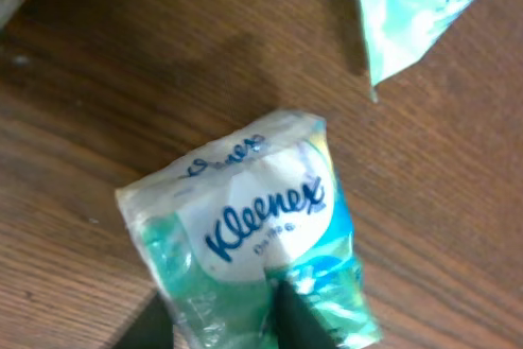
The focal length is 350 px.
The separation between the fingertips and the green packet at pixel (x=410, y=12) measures 88 millimeters.
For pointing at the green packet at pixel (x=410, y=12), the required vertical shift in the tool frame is up.
